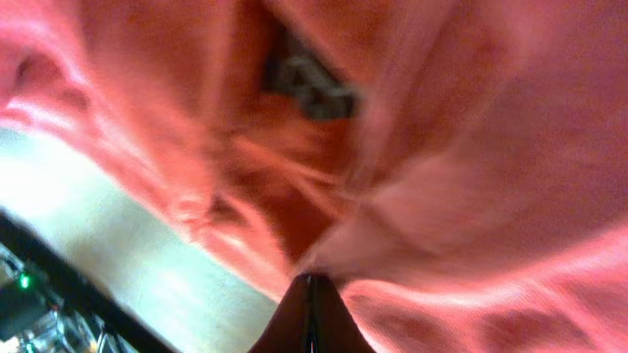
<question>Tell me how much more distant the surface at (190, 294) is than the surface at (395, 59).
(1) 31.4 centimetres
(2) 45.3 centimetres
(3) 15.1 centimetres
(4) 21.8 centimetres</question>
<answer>3</answer>
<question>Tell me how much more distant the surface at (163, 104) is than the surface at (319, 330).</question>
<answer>2.9 centimetres</answer>
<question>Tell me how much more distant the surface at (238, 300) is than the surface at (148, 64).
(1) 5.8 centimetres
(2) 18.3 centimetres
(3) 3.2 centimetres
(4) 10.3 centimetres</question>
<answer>4</answer>
